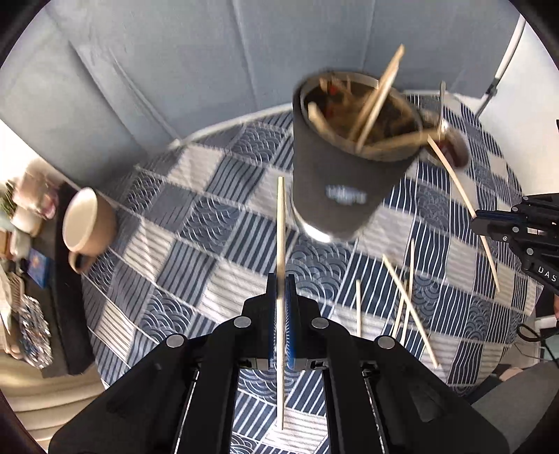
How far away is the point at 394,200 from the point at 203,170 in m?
0.285

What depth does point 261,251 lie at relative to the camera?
0.837 ft

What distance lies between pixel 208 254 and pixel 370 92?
0.254m

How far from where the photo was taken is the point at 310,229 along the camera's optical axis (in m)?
0.254

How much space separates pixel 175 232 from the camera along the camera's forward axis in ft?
0.882

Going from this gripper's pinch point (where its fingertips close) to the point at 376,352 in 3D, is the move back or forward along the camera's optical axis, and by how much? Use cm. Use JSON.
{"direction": "back", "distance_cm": 7.2}

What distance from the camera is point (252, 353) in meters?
0.064

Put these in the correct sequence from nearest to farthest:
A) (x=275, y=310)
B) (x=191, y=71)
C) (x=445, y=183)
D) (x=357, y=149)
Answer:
(x=275, y=310), (x=357, y=149), (x=191, y=71), (x=445, y=183)

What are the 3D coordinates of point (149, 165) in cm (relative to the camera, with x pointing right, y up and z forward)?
(-22.9, 11.5, 31.6)

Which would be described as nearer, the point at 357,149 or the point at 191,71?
the point at 357,149

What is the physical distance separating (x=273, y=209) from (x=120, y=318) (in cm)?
27.6

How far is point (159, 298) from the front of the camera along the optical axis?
0.779 ft

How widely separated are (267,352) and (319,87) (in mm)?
186

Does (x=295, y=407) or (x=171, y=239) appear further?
(x=171, y=239)

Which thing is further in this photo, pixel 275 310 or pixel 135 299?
pixel 135 299

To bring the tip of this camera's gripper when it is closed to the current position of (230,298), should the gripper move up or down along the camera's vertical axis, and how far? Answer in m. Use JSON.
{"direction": "down", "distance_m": 0.046}

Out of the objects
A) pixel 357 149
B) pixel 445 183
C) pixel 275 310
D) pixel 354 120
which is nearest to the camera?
pixel 275 310

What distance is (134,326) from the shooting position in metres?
0.223

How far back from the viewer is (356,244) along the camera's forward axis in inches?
9.93

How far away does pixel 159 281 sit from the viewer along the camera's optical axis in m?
0.246

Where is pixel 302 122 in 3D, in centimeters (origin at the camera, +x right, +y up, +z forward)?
(1.5, 6.9, 12.4)

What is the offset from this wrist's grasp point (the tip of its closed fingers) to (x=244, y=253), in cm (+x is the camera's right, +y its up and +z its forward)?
(-4.2, 0.6, 12.5)

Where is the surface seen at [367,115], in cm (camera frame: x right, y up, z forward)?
(8.0, 10.4, 16.1)

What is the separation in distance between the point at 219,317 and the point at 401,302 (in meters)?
0.221

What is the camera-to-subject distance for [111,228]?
0.852ft

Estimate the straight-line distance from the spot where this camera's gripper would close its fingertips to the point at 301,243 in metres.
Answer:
0.130

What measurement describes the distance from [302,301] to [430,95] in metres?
0.589
